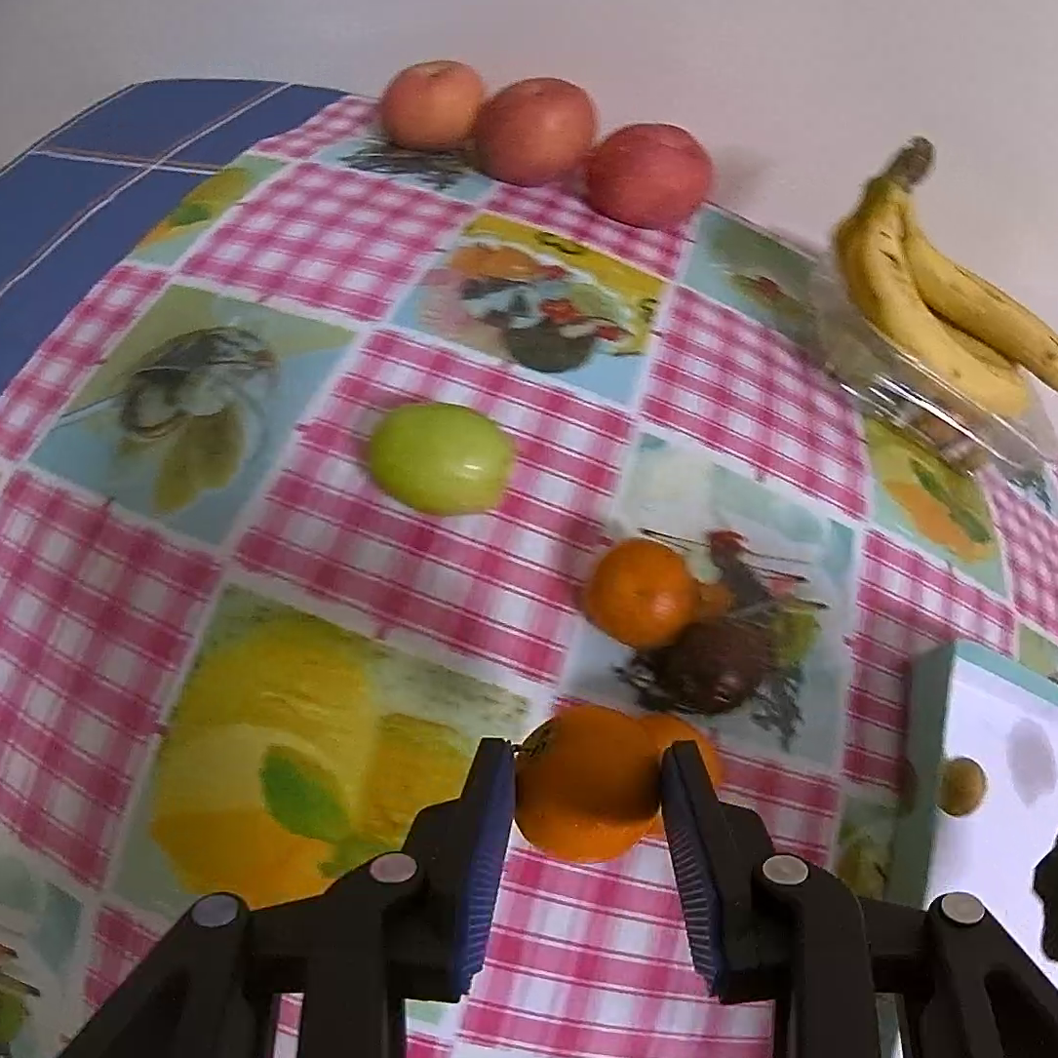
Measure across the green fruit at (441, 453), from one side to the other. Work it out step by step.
Actual span ≈ 3.7 cm
Opposite edges: (421, 511), (458, 406)
Apparent span = √((458 − 421)² + (511 − 406)²) = 111 px
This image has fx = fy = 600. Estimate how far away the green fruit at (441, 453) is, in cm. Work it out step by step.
Distance = focal length × actual span ÷ apparent span = 600 × 3.7 ÷ 111 = 20.0 cm
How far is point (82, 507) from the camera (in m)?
0.167
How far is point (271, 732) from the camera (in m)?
0.166
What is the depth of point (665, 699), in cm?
21.0
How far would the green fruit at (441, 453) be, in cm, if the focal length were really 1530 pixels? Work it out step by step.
Distance = focal length × actual span ÷ apparent span = 1530 × 3.7 ÷ 111 = 51.0 cm
